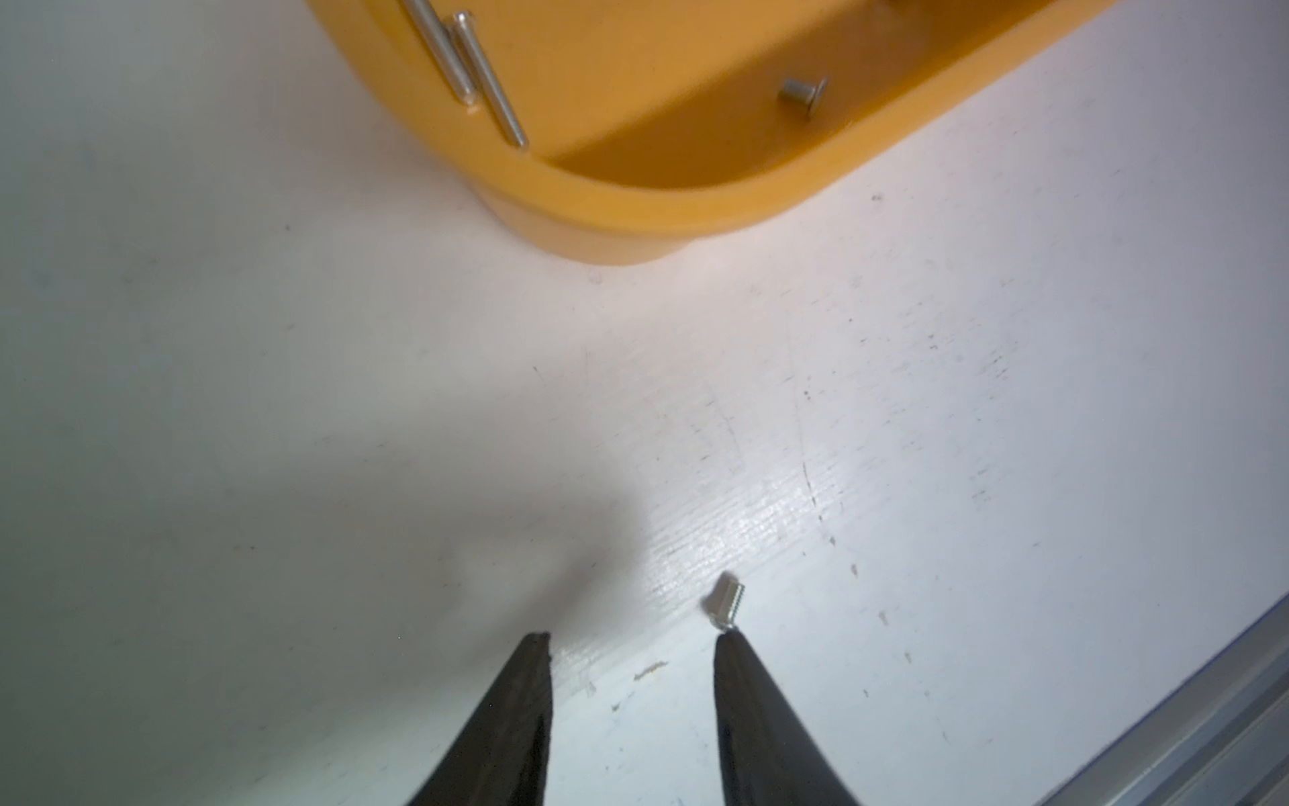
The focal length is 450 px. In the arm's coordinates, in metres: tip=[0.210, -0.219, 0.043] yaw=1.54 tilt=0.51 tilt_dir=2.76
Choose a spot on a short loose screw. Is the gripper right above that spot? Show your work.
Short loose screw: at (726, 602)
Spot straight below the gripper: (616, 586)
Gap right in the image ~ 0.033 m
Gap up in the image ~ -0.007 m
Image right, in the arm's axes = (cos(yaw), sin(yaw)) = (cos(1.54), sin(1.54)) = (0.031, 1.000)
Image up, in the arm's axes = (-sin(yaw), cos(yaw)) = (-1.000, 0.031)
Move = gap right * image right + gap up * image up = 0.033 * (0.031, 1.000) + (-0.007) * (-1.000, 0.031) = (0.008, 0.033) m
Target = tip + move = (0.210, -0.219) + (0.008, 0.033) = (0.218, -0.186) m
Length of the move = sqrt(0.008**2 + 0.033**2) = 0.034 m
Lined up (within 0.02 m)? 0.034 >= 0.02, so no
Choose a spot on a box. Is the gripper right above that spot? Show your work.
Box: at (627, 203)
Spot straight below the gripper: (616, 586)
Gap right in the image ~ -0.007 m (measured in the arm's xy plane; from this camera angle, the point appears right of the landing spot)
Gap up in the image ~ 0.076 m
Image right, in the arm's axes = (cos(yaw), sin(yaw)) = (cos(1.54), sin(1.54)) = (0.031, 1.000)
Image up, in the arm's axes = (-sin(yaw), cos(yaw)) = (-1.000, 0.031)
Move = gap right * image right + gap up * image up = -0.007 * (0.031, 1.000) + 0.076 * (-1.000, 0.031) = (-0.076, -0.005) m
Target = tip + move = (0.210, -0.219) + (-0.076, -0.005) = (0.134, -0.224) m
Length of the move = sqrt((-0.076)**2 + (-0.005)**2) = 0.076 m
Lined up (within 0.02 m)? 0.076 >= 0.02, so no
